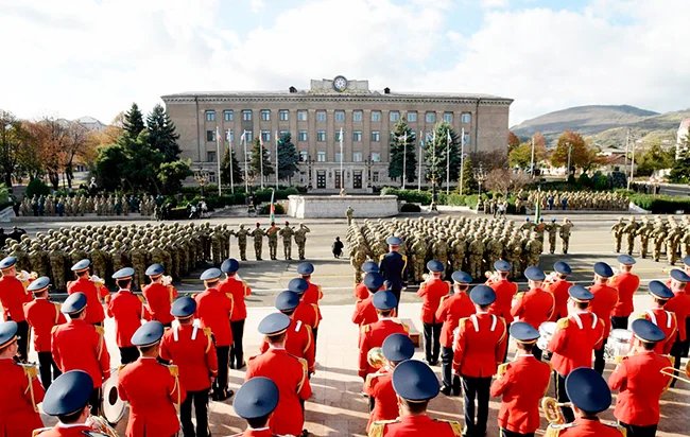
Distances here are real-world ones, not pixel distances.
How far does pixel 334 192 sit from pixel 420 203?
69.9ft

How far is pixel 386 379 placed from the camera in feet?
13.4

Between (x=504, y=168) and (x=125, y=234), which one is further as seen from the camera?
(x=504, y=168)

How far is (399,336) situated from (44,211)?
39185 mm

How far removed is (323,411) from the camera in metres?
6.21

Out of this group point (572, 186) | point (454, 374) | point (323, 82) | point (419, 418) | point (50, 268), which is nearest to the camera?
point (419, 418)

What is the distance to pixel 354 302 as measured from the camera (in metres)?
11.9

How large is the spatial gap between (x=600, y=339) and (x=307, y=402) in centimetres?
418

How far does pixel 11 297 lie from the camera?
25.8 feet

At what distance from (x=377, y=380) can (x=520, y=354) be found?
150 centimetres

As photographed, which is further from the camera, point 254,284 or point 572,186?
point 572,186

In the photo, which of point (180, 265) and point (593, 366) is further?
point (180, 265)

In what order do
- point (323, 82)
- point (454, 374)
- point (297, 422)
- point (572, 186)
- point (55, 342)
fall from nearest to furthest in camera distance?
point (297, 422)
point (55, 342)
point (454, 374)
point (572, 186)
point (323, 82)

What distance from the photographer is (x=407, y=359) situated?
3865mm

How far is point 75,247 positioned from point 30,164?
4948 cm

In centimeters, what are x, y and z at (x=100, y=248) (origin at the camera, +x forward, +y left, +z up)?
(1311, 725, -90)

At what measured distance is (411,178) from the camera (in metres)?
64.1

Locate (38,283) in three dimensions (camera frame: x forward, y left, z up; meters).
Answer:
(6.59, 4.57, -0.97)

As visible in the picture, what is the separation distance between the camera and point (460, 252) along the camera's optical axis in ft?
43.8

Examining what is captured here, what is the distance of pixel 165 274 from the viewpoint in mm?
13758

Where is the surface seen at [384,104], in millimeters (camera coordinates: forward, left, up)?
(67125, -6044, 17325)

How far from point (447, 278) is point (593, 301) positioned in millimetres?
7076

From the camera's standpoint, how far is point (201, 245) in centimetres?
1609
